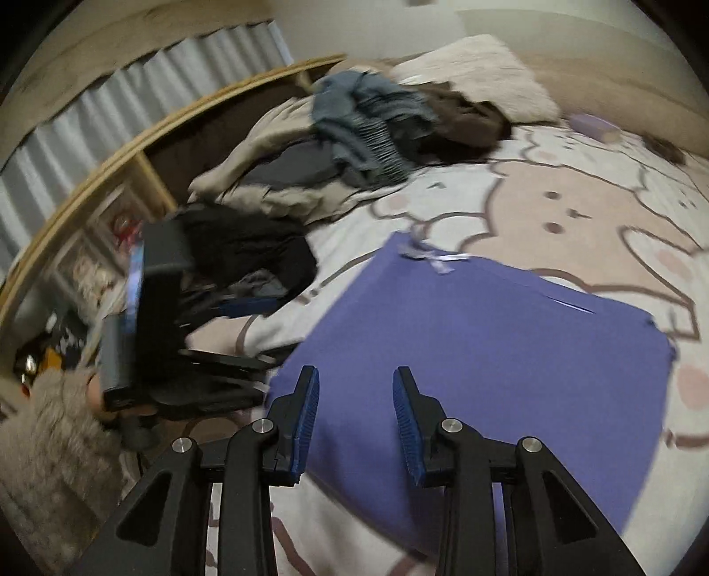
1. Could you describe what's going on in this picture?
A purple piece of fabric, apparently a garment, lies spread out on a bed with cartoon-animal bedding, with a pile of clothes and a pale pillow behind it. Black gripper jaws with blue pads reach in from the bottom, and another dark gripper device, held by someone in a fuzzy sleeve, is at the left edge of the fabric.
2. How far back from the lens is the point @ column 437, row 259, in millimetres?
235
3. Do you think the purple cloth @ column 487, row 346 or the point at column 501, row 238 is closer to the camera?
purple cloth @ column 487, row 346
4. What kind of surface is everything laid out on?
A bed with cartoon-print bedding
5. I'd like the distance from the camera to the point at column 348, row 311. Answer in millimetres.
219
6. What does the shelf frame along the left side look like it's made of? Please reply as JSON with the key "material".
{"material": "wood"}
7. Compare the depth of the point at column 384, row 128 and the point at column 200, row 311. Which is farther?
point at column 384, row 128
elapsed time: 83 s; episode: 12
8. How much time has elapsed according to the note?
The elapsed time is 83 seconds.
